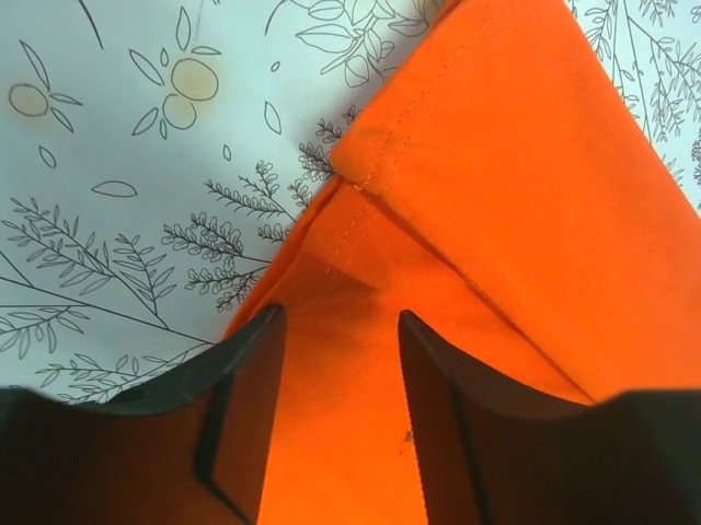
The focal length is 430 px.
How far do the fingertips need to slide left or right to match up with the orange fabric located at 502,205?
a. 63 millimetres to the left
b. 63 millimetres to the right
b.
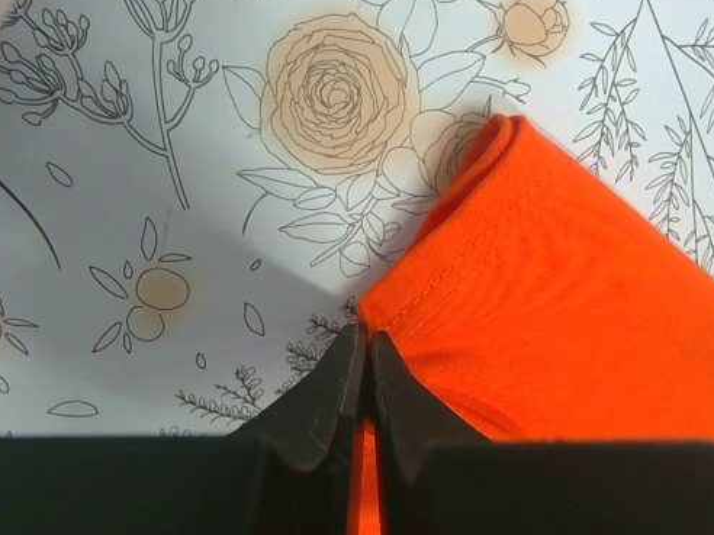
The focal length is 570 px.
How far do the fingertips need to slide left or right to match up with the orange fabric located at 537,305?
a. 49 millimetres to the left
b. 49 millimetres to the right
b.
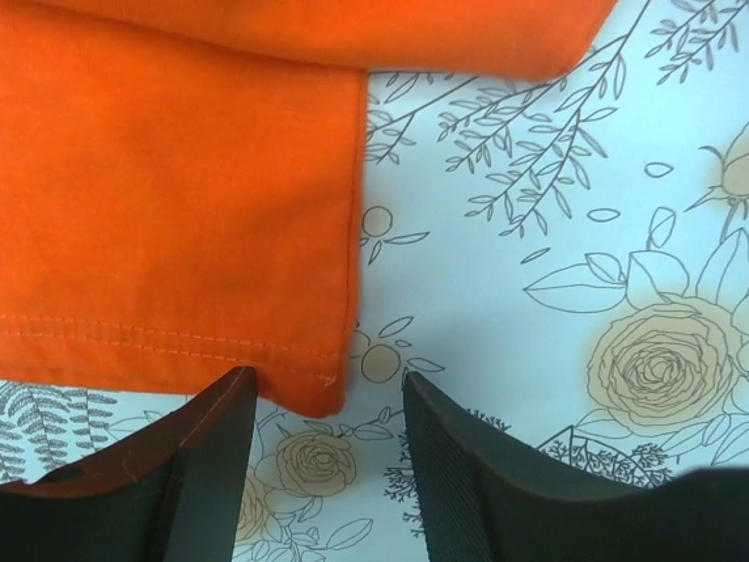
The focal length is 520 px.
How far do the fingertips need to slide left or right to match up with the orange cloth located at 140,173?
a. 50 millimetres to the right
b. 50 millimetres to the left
b.
